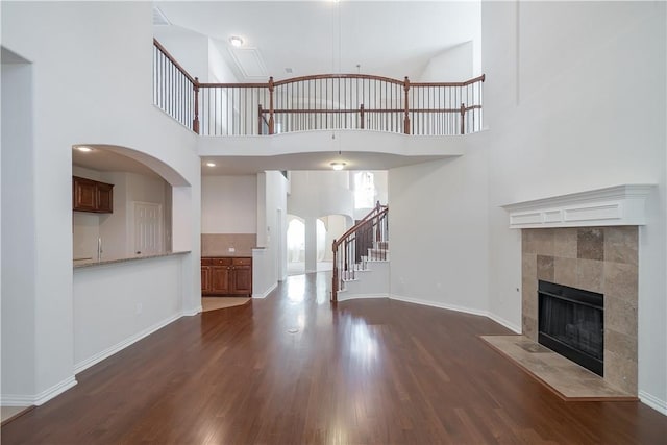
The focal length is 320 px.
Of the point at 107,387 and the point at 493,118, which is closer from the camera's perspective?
the point at 107,387

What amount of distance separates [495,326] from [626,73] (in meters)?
3.39

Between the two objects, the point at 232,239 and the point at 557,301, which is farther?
the point at 232,239

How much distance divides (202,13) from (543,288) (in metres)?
7.08

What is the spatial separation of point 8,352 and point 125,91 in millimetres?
2778

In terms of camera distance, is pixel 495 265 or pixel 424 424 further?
pixel 495 265

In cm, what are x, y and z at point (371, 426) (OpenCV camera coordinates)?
(27, 144, 223)

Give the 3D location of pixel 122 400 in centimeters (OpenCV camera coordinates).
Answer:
(-173, 146, 260)

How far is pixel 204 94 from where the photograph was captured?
6.51 meters

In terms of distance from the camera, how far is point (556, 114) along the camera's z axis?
137 inches

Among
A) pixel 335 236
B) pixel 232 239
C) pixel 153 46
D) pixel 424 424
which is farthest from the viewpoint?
pixel 335 236

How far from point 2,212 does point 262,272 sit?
450cm

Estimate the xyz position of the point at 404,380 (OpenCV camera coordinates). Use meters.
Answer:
(0.66, 1.46, 2.92)

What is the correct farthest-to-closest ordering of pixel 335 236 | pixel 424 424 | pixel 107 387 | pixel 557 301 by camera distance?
pixel 335 236, pixel 557 301, pixel 107 387, pixel 424 424

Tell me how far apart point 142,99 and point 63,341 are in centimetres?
281

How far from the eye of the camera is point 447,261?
5688mm

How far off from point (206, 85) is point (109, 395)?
16.1ft

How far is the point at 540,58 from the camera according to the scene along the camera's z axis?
3.77 metres

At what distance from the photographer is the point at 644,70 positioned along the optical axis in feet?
8.16

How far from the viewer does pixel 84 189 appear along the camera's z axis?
19.3ft

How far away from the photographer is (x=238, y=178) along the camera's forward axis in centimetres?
745

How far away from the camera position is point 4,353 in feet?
8.27

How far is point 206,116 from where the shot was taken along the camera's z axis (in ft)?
21.5
